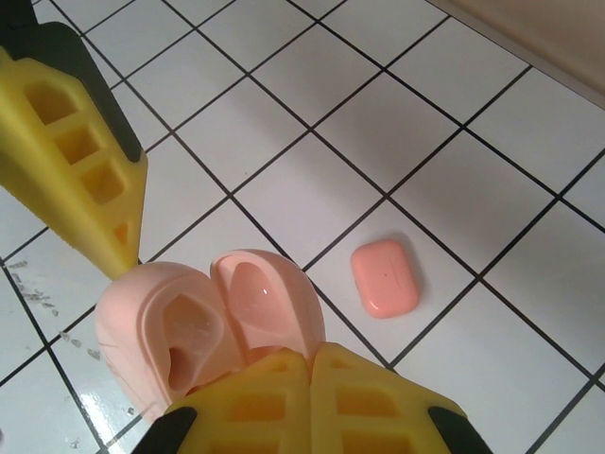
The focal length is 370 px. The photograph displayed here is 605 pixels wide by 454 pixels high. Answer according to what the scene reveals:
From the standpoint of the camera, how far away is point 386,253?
288 mm

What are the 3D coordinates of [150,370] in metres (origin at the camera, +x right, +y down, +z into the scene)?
(-0.031, 0.028, 0.075)

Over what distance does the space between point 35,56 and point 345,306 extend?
0.25m

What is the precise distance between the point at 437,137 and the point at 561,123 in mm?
110

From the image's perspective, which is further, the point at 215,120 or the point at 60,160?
the point at 215,120

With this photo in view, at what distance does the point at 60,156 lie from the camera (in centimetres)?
9.5

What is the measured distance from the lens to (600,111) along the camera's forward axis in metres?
0.33

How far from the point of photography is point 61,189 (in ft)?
0.32

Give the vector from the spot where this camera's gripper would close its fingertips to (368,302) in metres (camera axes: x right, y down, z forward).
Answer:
(0.048, 0.019, 0.188)

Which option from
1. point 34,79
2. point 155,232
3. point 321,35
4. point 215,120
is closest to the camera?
point 34,79

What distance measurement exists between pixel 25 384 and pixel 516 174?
1.465 feet

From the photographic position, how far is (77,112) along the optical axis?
0.324 ft

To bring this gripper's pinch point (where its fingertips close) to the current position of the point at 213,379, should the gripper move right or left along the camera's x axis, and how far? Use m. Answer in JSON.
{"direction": "left", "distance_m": 0.023}

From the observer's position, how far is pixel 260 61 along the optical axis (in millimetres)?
397

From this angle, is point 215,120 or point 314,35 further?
point 314,35

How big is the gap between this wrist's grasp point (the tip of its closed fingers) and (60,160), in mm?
83

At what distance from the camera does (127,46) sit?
16.85 inches

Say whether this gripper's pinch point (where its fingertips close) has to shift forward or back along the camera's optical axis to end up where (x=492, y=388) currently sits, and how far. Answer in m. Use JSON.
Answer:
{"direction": "forward", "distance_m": 0.172}

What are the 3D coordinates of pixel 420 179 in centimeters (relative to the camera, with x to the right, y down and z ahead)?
(10.4, -4.5, 32.8)

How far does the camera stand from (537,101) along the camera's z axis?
342mm

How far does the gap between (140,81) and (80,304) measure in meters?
0.24

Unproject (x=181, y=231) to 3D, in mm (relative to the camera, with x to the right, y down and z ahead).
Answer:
(-109, 0, 336)

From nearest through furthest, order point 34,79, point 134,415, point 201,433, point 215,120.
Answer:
1. point 201,433
2. point 34,79
3. point 134,415
4. point 215,120

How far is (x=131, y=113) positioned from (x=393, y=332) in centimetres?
33.9

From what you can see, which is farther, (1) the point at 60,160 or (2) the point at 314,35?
(2) the point at 314,35

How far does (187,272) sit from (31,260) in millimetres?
345

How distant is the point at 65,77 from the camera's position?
0.10m
